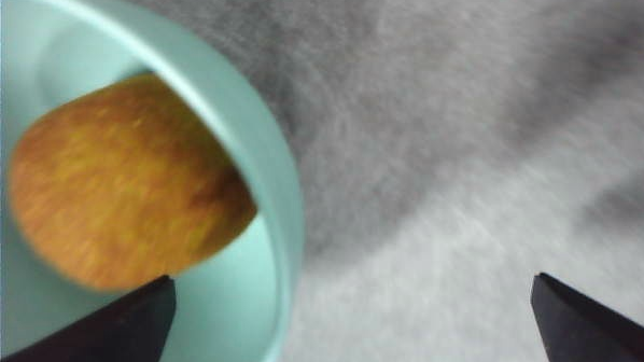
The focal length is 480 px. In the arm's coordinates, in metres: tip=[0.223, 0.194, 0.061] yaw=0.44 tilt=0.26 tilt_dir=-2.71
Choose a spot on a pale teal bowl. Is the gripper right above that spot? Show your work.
Pale teal bowl: at (70, 42)
Going straight down, the gripper lands at: (386, 225)
Error right in the image: about -0.085 m
Error up in the image: about 0.055 m
Image right, in the arm's axes = (cos(yaw), sin(yaw)) = (cos(0.44), sin(0.44)) = (0.905, 0.426)
Image up, in the arm's axes = (-sin(yaw), cos(yaw)) = (-0.426, 0.905)
Move = error right * image right + error up * image up = -0.085 * (0.905, 0.426) + 0.055 * (-0.426, 0.905) = (-0.100, 0.014) m
New position = tip + move = (0.223, 0.194) + (-0.100, 0.014) = (0.123, 0.208) m
Distance to move = sqrt((-0.100)^2 + 0.014^2) = 0.101 m
Lined up (within 0.02 m)? 0.101 >= 0.02, so no
